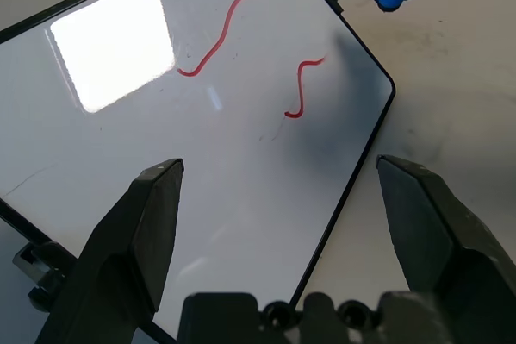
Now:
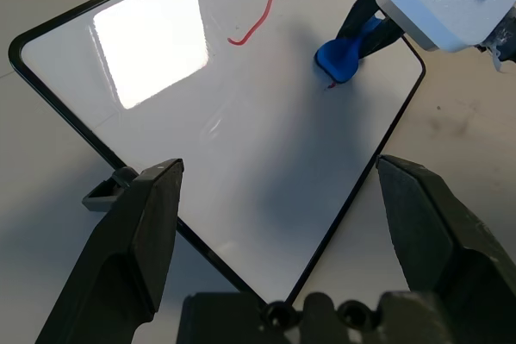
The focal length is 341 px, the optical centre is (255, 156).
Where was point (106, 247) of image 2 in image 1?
on the gripper
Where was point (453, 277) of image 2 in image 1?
on the gripper
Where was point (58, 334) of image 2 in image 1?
on the gripper
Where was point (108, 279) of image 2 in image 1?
on the gripper
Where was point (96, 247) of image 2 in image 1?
on the gripper
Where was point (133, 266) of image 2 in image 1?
on the gripper
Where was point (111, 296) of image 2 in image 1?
on the gripper
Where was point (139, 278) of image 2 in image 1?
on the gripper
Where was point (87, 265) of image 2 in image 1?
on the gripper
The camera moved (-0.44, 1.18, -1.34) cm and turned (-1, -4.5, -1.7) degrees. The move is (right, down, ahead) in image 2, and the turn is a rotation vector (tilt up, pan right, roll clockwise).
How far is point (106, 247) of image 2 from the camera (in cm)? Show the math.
Same point in image 1: it moves with the camera, so can't triangulate
Depth by eye ~ 5.3 cm
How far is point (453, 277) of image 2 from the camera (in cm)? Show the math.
Same point in image 1: it moves with the camera, so can't triangulate
Depth by eye ~ 5.5 cm
